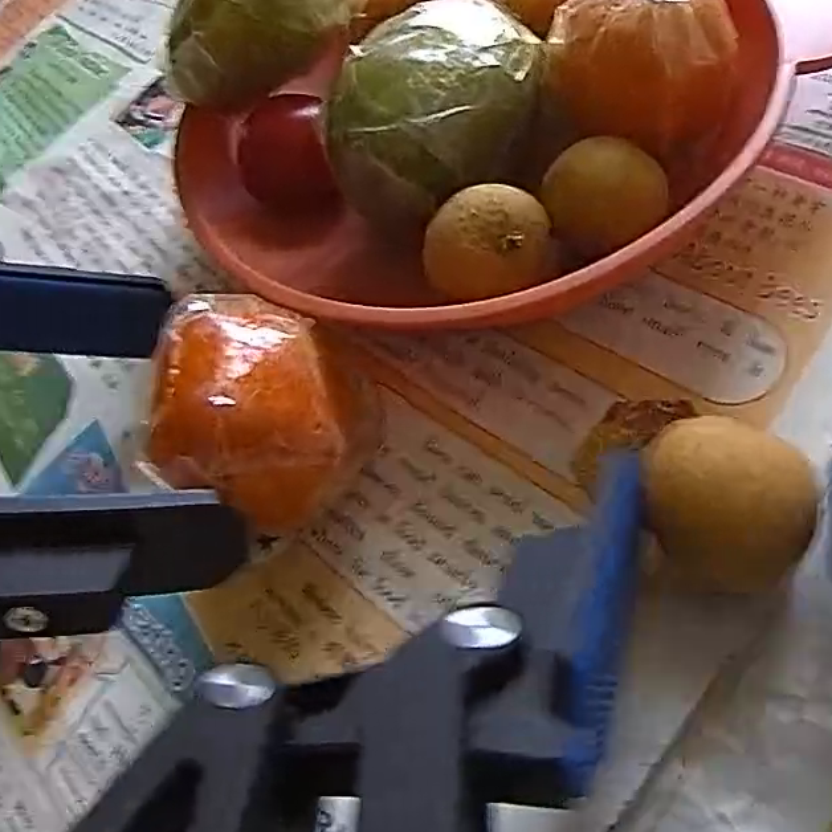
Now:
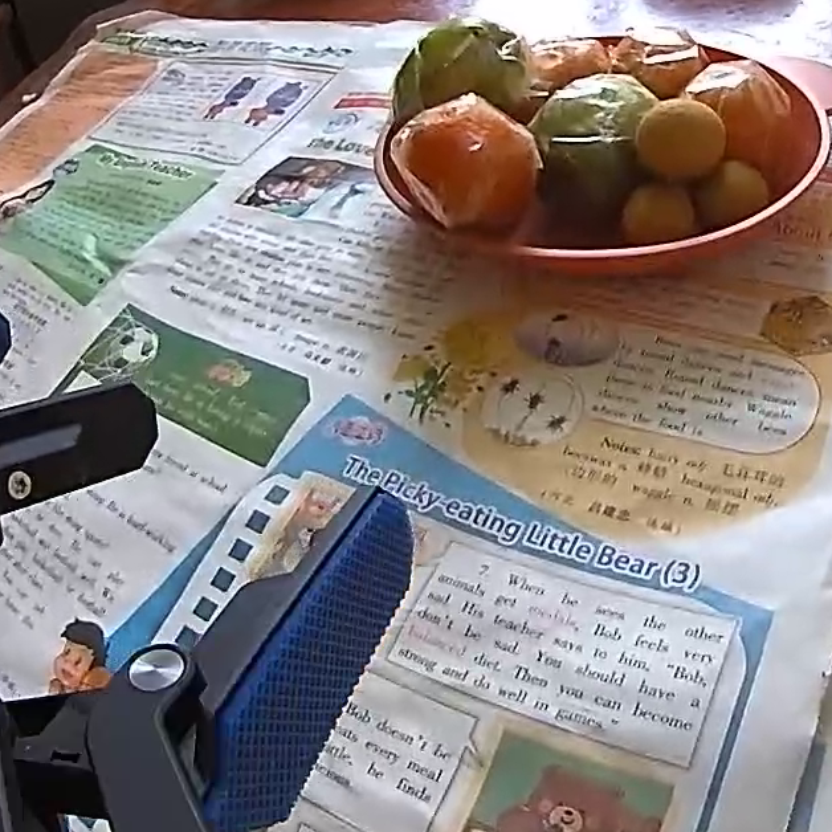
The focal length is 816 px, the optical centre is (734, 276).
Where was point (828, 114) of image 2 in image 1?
[811, 66]
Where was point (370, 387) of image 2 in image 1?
[118, 414]
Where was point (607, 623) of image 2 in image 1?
out of view
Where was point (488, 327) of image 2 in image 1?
hidden
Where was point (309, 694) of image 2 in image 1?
on the gripper
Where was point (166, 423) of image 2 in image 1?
out of view
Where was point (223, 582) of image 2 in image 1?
out of view
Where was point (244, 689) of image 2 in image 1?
on the gripper
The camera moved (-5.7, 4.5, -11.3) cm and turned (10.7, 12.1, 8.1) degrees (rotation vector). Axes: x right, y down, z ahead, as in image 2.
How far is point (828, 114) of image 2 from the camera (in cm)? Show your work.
In image 1: (811, 66)
Lens distortion: small
Without the rotation = (811, 66) rotated by (-10.7, -12.1, -8.1) degrees = (619, 226)
Parallax in x = 619 - 828 = -209 px
Pixels from centre = 619 - 734 = -115 px
Depth = (focal length × move right - pixels from centre × move ahead) / parallax = (816 × (-5.7) - (-115) × (-11.3)) / (-209) = (-4651.2 - 1299.5) / (-209) = -5950.7 / (-209) = 28.5 cm
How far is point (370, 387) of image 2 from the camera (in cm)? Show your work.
In image 1: (118, 414)
Lens distortion: too large to triangulate
Estimated depth ≈ 21.7 cm
